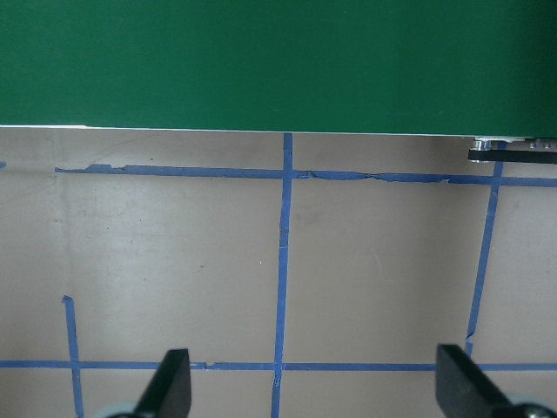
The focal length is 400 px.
Between the surface at <142, 189> and the surface at <231, 52>, which is at greater depth?
The surface at <142, 189> is deeper.

What distance separates the surface at <255, 388> from the camera, in inches?
About 20.2 inches.

Measure how far the surface at <255, 388> and the surface at <231, 52> are from each other. Give it in inches.
I'd say 15.6 inches.

